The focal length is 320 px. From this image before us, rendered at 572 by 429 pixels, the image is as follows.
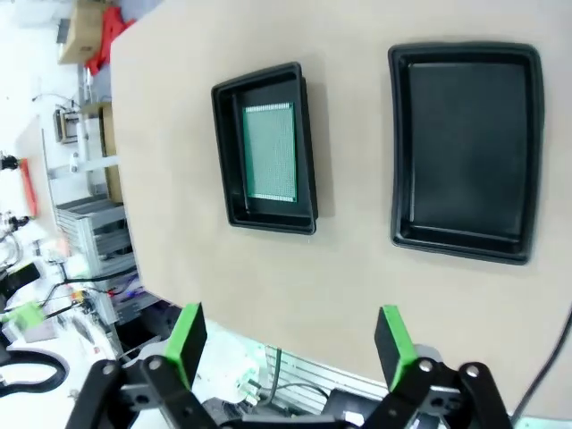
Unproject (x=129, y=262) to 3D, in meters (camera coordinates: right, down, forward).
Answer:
(-0.873, 0.224, 1.625)

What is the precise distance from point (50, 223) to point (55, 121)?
166.7cm

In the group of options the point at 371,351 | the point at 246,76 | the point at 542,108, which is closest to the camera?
the point at 542,108

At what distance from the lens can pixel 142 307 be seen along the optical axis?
1731mm

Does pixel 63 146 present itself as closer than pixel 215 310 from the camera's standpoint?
No

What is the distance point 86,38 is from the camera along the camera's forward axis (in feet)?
6.144

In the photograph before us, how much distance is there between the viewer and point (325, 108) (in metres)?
0.336

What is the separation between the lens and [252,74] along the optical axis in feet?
1.116

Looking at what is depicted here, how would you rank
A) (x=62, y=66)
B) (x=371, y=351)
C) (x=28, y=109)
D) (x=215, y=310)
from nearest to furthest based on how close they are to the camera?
(x=371, y=351) → (x=215, y=310) → (x=28, y=109) → (x=62, y=66)

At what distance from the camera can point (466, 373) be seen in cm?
8.3

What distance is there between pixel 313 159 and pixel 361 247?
114 mm

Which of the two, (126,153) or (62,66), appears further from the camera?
(62,66)

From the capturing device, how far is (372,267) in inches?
13.93

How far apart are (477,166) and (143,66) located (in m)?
0.565

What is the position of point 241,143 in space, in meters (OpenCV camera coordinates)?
(-0.059, -0.105, 0.417)

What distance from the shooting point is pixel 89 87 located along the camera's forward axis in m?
2.455

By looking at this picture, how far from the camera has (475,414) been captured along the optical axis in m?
0.067

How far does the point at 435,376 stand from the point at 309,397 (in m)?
0.702

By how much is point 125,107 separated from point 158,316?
205.0cm

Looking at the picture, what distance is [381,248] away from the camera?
0.341 meters

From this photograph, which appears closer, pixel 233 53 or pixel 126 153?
pixel 233 53

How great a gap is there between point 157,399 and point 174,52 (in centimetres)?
51.7

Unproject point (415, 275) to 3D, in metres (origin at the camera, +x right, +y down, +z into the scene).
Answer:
(0.140, 0.058, 0.325)
